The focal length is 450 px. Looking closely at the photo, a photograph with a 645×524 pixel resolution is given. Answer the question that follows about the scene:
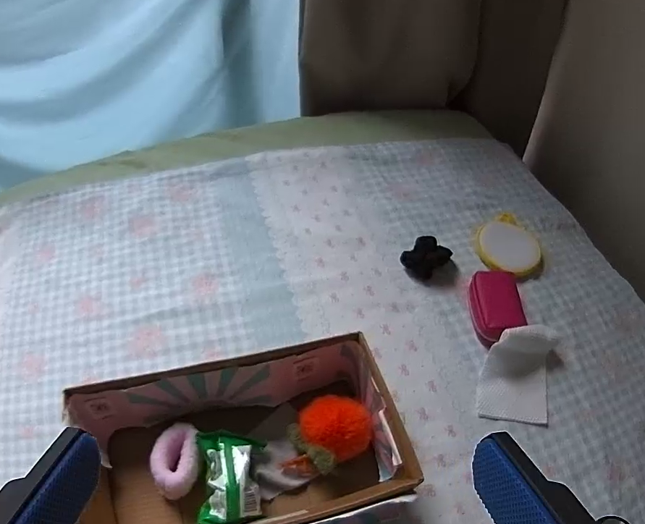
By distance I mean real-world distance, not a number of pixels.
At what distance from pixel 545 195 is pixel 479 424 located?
1.588 feet

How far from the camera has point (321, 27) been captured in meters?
0.783

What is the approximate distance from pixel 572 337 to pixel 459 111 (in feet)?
2.032

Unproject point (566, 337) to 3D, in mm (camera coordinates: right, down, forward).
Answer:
(351, 99, 564)

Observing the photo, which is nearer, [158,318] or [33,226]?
[158,318]

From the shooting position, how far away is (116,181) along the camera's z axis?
741 millimetres

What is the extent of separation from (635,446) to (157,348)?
0.651 meters

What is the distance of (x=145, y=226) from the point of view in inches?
26.39

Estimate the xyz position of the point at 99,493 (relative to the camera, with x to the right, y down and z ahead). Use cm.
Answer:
(-22.5, 23.2, 36.7)

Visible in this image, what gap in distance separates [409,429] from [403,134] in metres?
0.595

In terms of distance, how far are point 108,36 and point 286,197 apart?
57.5 cm

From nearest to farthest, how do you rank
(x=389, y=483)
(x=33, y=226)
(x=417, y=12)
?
1. (x=389, y=483)
2. (x=33, y=226)
3. (x=417, y=12)

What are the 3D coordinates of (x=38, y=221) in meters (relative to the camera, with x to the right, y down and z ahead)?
(-0.498, -0.083, 0.673)

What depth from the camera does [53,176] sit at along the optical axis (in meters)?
0.763

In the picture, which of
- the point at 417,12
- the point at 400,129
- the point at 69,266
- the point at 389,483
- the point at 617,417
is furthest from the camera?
the point at 400,129

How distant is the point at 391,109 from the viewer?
3.100ft

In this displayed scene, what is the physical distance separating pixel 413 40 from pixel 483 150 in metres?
0.261

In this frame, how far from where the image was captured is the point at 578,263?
2.163 ft

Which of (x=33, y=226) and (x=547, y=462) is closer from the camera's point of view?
(x=547, y=462)

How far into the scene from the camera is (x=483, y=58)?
877 mm

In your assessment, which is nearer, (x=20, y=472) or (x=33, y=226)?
(x=20, y=472)

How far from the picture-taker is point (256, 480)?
420 millimetres

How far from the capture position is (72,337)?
1.747 ft
